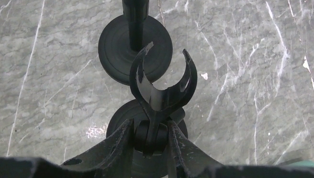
(1) When you look at this picture and think about how far things are from the camera, which would you say is nearer, the surface at x=246, y=137 or the joint @ x=150, y=137?
Solution: joint @ x=150, y=137
(2) What's the camera depth reading for the surface at x=157, y=22? (Unit: cm) Number only.
Solution: 31.7
(3) Please compute the straight-line distance between the surface at x=284, y=57 and the joint @ x=150, y=137. (Unit: cm) Number only.
Solution: 31.2
(4) Find the real distance, not the image one, between the surface at x=163, y=139 and the surface at x=55, y=103. (Unit: cm) Number only.
Solution: 22.2
(5) dist the surface at x=157, y=22 to the surface at x=246, y=137? (Unit: cm) Number only.
Solution: 22.3
(6) Is the surface at x=55, y=103 nearer the camera than the surface at x=163, y=139, or is it the reverse?
Solution: surface at x=163, y=139
(7) How far into the scene is the surface at x=255, y=42, counting from the camera? (Unit: cm) Number only.
Solution: 34.1
(8) How far is the surface at x=255, y=42 to the surface at x=210, y=81? (Unit: cm) Number only.
Solution: 10.4
